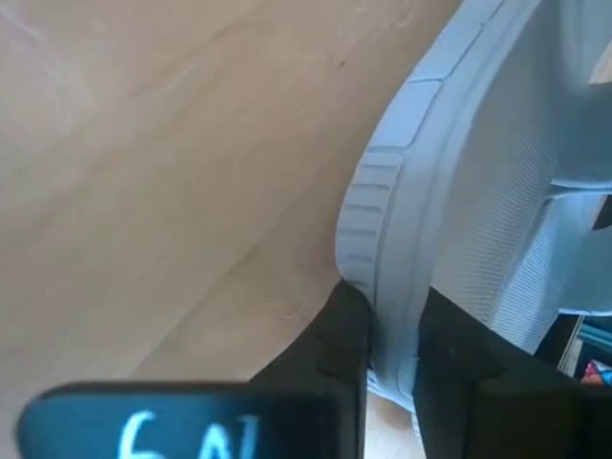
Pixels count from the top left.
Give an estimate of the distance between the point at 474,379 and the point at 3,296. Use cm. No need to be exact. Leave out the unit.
8
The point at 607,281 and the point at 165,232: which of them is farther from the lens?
point at 607,281
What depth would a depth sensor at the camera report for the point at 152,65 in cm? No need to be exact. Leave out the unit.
8
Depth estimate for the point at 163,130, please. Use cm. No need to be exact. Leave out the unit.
9
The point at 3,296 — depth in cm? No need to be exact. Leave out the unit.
8
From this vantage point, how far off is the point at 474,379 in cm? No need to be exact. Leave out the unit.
6
